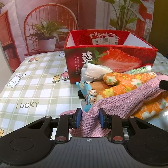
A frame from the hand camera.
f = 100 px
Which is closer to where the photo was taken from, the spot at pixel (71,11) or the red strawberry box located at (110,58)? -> red strawberry box located at (110,58)
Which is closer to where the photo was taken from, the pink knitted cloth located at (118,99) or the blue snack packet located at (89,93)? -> pink knitted cloth
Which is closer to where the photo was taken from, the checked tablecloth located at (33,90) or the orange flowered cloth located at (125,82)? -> orange flowered cloth
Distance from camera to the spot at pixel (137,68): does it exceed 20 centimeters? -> Yes.
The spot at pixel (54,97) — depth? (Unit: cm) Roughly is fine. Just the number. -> 27
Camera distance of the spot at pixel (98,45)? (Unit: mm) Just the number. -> 229
